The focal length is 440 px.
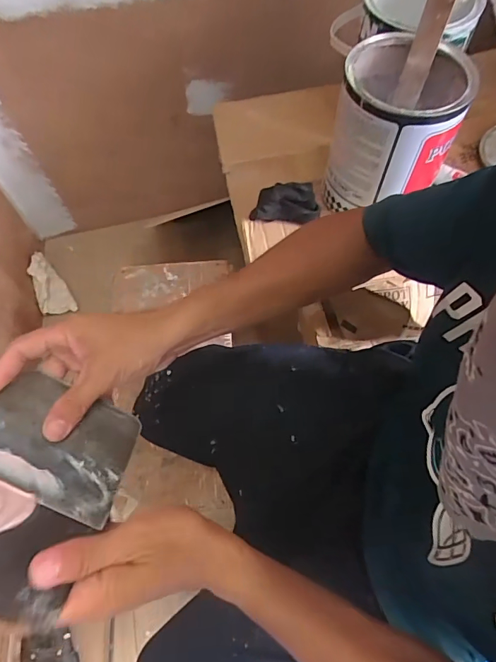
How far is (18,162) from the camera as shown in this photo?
1.011m

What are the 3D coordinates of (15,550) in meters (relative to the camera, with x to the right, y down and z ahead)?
(-0.139, 0.131, 0.262)

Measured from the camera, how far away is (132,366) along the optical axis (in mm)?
359

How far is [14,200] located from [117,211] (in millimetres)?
257

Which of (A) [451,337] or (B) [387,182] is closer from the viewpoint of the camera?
(A) [451,337]

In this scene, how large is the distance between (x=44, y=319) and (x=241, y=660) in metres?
0.865

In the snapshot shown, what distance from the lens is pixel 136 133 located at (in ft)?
3.309

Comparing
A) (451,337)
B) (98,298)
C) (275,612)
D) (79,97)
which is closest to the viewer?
(275,612)

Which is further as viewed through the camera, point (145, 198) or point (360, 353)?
point (145, 198)

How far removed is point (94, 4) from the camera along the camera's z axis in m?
0.798

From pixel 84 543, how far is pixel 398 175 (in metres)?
0.565

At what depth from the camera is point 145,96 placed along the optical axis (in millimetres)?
929

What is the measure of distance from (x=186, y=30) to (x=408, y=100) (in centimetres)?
46.1

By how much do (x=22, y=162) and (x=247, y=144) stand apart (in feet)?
1.842

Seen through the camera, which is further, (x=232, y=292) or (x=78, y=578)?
(x=232, y=292)

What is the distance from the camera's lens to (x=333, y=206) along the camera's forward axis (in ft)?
2.316

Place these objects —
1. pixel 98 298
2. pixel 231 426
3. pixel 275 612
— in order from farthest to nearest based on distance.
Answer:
pixel 98 298 → pixel 231 426 → pixel 275 612

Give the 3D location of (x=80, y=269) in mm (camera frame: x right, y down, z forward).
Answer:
(-466, -170, 1212)

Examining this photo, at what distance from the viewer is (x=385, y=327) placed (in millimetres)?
769

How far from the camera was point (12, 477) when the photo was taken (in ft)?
1.013

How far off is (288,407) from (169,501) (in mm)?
274

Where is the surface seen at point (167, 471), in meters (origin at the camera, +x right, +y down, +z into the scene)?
(-0.128, 0.223, 0.694)

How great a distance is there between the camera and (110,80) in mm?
897
